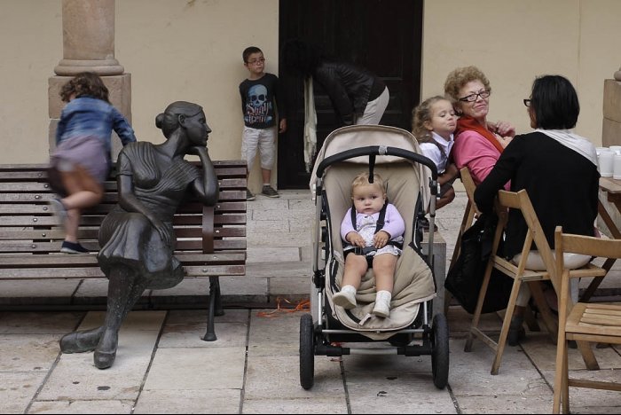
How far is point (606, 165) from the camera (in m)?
7.188
